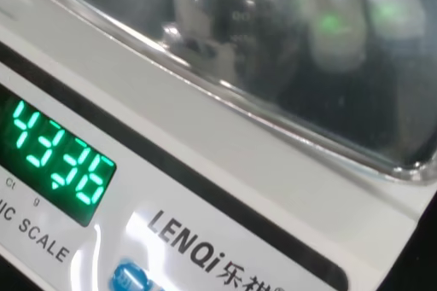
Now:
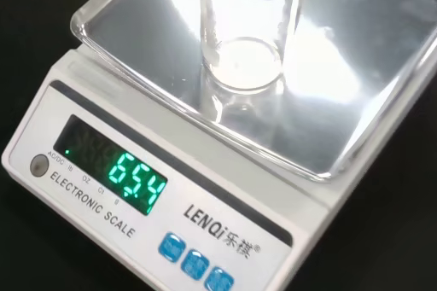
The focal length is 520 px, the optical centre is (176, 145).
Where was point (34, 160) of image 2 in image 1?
out of view
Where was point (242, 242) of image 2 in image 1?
[252, 281]
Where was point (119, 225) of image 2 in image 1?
[43, 242]
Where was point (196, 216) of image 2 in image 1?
[169, 231]
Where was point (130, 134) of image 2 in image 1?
[49, 85]
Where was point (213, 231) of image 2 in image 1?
[200, 259]
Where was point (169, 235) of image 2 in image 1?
[124, 261]
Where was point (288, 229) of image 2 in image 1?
[338, 260]
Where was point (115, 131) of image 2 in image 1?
[25, 81]
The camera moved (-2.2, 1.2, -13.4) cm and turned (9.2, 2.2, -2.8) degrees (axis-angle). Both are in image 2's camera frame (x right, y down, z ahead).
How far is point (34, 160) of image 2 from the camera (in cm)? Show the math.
In image 1: out of view, so can't triangulate
Depth by eye ≈ 33.0 cm
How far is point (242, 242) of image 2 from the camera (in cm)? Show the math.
In image 1: (252, 281)
Lens distortion: small
With the camera's turn undone = (252, 281) rotated by (-9.2, -2.2, 2.8) degrees = (226, 377)
Parallax in y = 377 − 242 = 135 px
Pixels from centre = 377 − 145 = 232 px
Depth = (focal length × move down − pixels from centre × move ahead) ÷ parallax = (520 × 1.2 − 232 × (-13.4)) ÷ 135 = (624 − (-3108.8)) ÷ 135 = 3732.8 ÷ 135 = 27.7 cm
